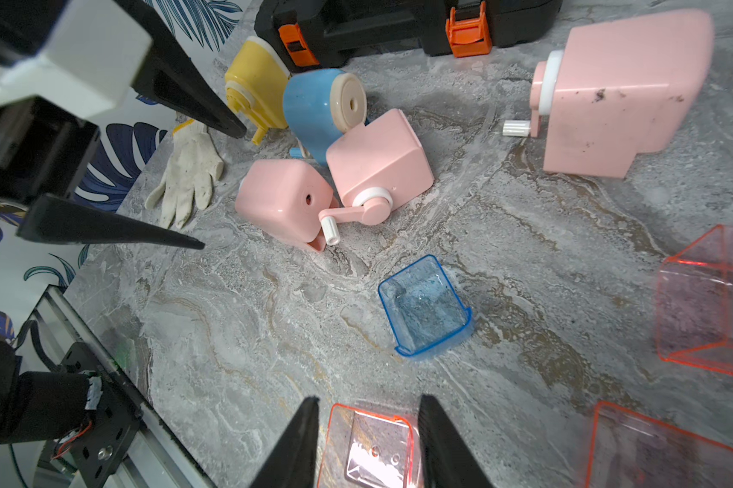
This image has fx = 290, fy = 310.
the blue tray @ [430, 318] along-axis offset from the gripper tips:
0.11 meters
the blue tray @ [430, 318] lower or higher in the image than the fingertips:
Higher
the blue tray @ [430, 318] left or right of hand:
Right
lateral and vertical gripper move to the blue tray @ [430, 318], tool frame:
0.04 meters to the right / 0.05 meters down
